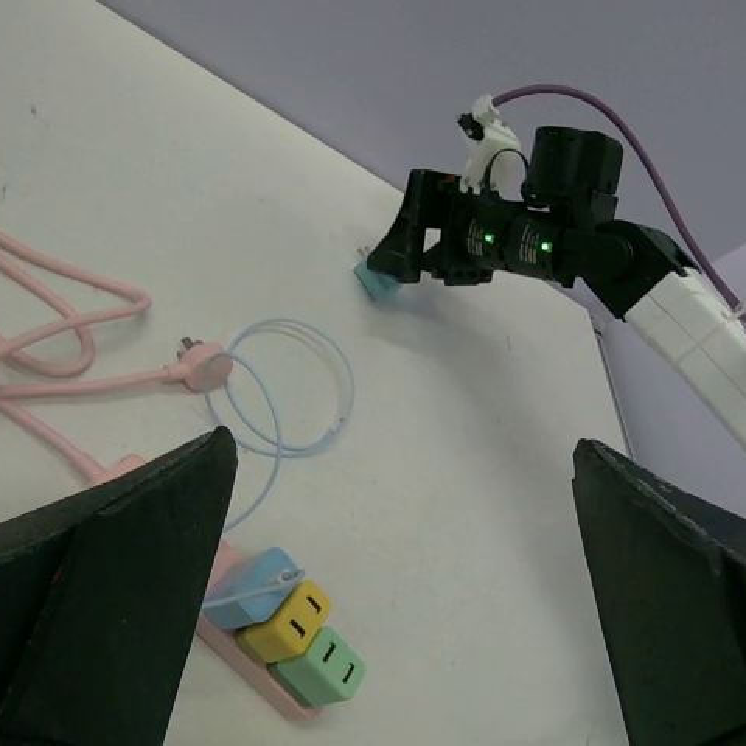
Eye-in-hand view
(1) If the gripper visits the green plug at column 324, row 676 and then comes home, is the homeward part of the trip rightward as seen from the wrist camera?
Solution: Yes
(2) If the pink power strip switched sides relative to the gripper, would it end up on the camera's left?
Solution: No
